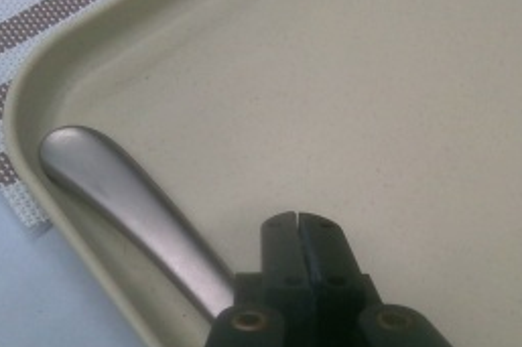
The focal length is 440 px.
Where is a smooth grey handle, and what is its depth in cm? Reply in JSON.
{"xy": [88, 165], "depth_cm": 11.9}
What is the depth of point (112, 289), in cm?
10.0
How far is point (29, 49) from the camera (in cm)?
13.9
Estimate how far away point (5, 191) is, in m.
0.122
